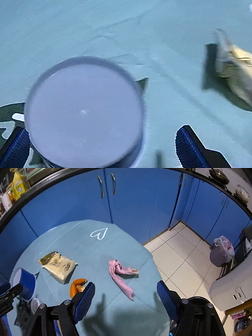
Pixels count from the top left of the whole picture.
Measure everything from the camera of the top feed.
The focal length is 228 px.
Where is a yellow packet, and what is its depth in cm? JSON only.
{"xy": [242, 73], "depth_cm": 15.0}
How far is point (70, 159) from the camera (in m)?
0.114
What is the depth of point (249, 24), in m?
0.222
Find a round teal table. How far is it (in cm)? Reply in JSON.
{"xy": [66, 21], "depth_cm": 23.1}
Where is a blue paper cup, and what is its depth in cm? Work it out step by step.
Pixel: (85, 121)
Edge pixels: (24, 122), (144, 122)
Size in the image = 144 - 24 = 120 px
Physical size ≈ 6.9 cm
Depth = focal length · physical size / size in the image = 228 · 6.9 / 120 = 13.1 cm
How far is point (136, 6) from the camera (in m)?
0.237
